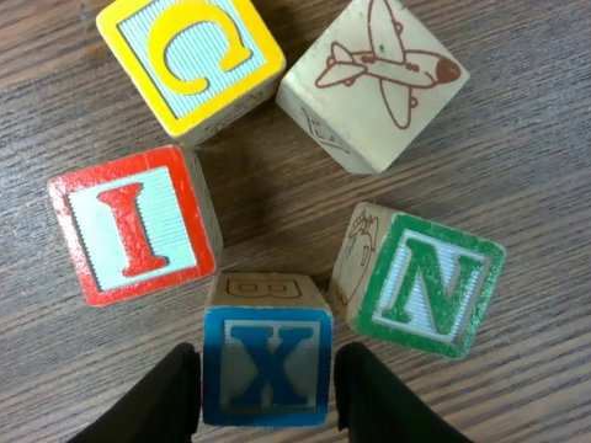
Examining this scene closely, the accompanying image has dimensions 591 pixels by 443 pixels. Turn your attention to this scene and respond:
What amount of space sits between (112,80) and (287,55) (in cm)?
4.9

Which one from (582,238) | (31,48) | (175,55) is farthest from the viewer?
(582,238)

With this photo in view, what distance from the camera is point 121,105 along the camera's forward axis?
10.9cm

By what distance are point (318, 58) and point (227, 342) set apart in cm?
6.5

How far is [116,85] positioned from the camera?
0.356 feet

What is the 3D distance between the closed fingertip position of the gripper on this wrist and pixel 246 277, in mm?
27

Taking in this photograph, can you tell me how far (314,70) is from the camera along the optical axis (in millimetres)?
85

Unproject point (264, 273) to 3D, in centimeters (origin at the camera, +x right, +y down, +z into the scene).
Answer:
(-1.0, 1.6, 11.9)

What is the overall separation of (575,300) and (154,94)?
14.1 cm

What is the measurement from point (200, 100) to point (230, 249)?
0.159 feet

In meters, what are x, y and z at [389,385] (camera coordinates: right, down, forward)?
(0.017, 0.029, 0.072)

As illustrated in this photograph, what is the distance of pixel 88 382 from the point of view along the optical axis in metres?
0.12

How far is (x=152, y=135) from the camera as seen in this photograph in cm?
11.1

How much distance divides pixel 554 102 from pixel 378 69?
72 mm

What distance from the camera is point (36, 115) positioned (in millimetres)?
107

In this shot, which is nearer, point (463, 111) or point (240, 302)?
point (240, 302)

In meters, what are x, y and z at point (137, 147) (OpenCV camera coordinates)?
(-0.045, -0.021, 0.111)

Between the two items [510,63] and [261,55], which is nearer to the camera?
[261,55]

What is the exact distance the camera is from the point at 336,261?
0.397ft

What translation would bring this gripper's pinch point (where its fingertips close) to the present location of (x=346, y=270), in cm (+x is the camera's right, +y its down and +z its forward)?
(2.0, -2.1, 1.4)

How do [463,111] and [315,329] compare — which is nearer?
[315,329]

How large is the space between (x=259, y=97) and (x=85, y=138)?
52 mm

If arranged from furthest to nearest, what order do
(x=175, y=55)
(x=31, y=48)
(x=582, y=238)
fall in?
(x=582, y=238) > (x=31, y=48) > (x=175, y=55)

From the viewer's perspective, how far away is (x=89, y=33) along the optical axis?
10.6 centimetres

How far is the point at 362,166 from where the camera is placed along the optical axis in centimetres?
9.6

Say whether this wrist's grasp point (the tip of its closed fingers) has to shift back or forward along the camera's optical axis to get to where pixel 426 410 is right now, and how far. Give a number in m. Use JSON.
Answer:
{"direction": "back", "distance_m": 0.030}

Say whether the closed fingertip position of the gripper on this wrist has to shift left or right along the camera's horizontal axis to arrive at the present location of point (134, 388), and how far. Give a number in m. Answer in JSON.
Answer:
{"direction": "left", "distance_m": 0.022}
